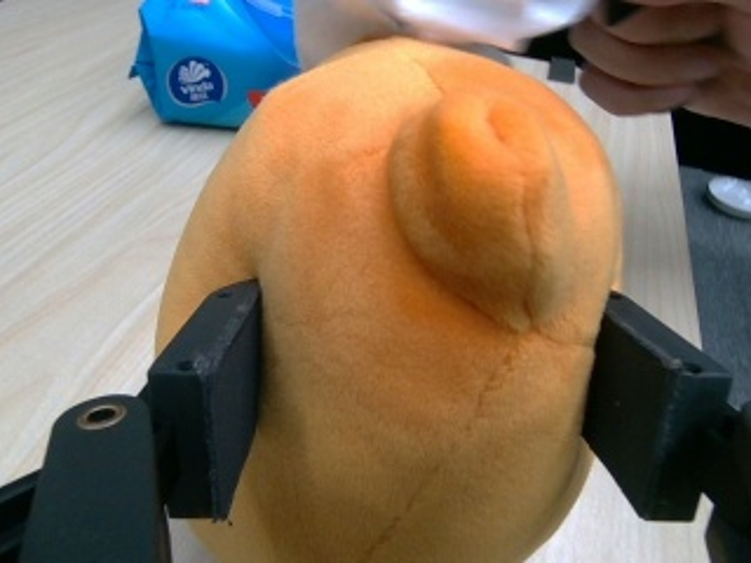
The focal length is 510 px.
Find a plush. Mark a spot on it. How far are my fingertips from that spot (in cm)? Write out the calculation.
Where the fingertips would meet: at (409, 315), depth: about 11.4 cm
Plush: at (409, 198), depth: about 7.4 cm
Ahead = object depth - fingertip depth = 7.4 - 11.4 = -4.0 cm
Right of the fingertips: about -0.3 cm
Down from the fingertips: about -2.0 cm
Total distance = sqrt(ahead^2 + right^2 + down^2) = sqrt((-4.0)^2 + (-0.3)^2 + (-2.0)^2) = 4.5 cm
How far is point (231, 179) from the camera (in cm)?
9.2
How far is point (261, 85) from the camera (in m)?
0.295
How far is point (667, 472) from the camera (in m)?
0.072
